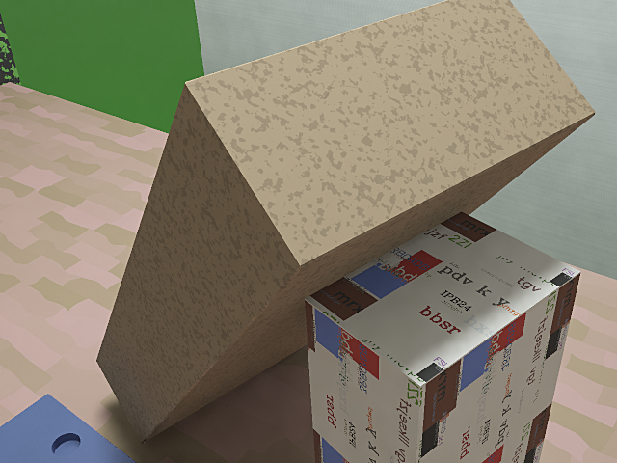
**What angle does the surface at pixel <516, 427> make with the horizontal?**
about 90°

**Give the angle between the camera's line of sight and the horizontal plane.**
about 34°

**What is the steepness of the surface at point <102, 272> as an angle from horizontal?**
about 0°

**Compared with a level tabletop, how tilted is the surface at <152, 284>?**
about 90°

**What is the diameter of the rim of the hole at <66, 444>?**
about 13 mm

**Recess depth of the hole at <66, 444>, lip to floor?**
about 5 mm

